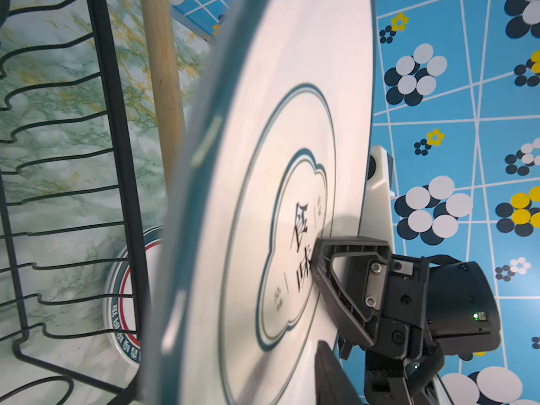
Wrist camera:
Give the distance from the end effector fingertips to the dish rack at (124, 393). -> Something like 51 mm.
